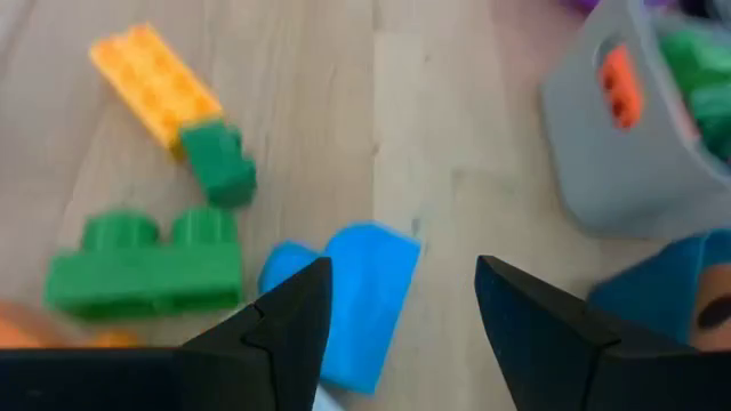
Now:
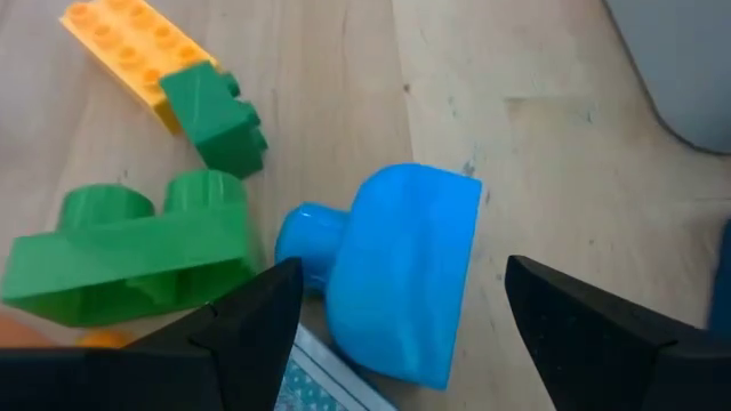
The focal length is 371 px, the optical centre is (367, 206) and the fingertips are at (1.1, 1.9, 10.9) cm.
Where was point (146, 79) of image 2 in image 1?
[163, 116]
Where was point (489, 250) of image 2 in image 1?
[420, 294]
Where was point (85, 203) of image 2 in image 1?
[105, 229]
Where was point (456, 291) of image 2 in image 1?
[390, 324]
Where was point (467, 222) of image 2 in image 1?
[405, 274]
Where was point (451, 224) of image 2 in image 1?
[395, 279]
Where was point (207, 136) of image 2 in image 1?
[215, 183]
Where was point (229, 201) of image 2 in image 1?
[225, 240]
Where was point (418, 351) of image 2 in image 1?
[355, 365]
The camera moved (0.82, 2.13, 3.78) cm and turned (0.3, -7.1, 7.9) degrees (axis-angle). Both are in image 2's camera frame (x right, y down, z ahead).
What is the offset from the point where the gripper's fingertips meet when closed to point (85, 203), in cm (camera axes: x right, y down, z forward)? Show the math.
Same point in image 1: (105, 229)
Lens distortion: small
Without the rotation = (105, 229) rotated by (-0.3, 7.1, -7.9) degrees = (174, 259)
Parallax in x = 174 − 85 = 89 px
Pixels from centre = 174 − 367 = -193 px
Depth = (focal length × move right − pixels from centre × move ahead) ÷ parallax = (371 × 0.82 − (-193) × 3.78) ÷ 89 = (304.22 − (-729.54)) ÷ 89 = 1033.76 ÷ 89 = 11.6 cm
Right of the camera = (x − centre x) × depth ÷ focal length = (85 − 367) × 11.6 ÷ 371 = -8.8 cm
Down from the camera = (y − centre y) × depth ÷ focal length = (203 − 206) × 11.6 ÷ 371 = -0.1 cm
Offset = (right, down, depth) − fingertips = (-8.8, -0.1, 11.6) − (1.1, 1.9, 10.9) = (-9.9, -2.0, 0.7) cm
Would the fingertips close on that exact spot? no
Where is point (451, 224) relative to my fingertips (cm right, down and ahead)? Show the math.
Same point in image 1: (395, 279)
Lens distortion: small
Without the rotation = (395, 279) rotated by (-0.3, 7.1, -7.9) degrees = (452, 275)
Parallax in y = 275 − 224 = 51 px
Pixels from centre = 275 − 206 = 69 px
Depth = (focal length × move down − pixels from centre × move ahead) ÷ parallax = (371 × 2.13 − 69 × 3.78) ÷ 51 = (790.23 − 260.82) ÷ 51 = 529.41 ÷ 51 = 10.4 cm
Right of the camera = (x − centre x) × depth ÷ focal length = (451 − 367) × 10.4 ÷ 371 = 2.4 cm
Down from the camera = (y − centre y) × depth ÷ focal length = (224 − 206) × 10.4 ÷ 371 = 0.5 cm
Offset = (right, down, depth) − fingertips = (2.4, 0.5, 10.4) − (1.1, 1.9, 10.9) = (1.3, -1.4, -0.5) cm
Would the fingertips close on that exact spot? maybe
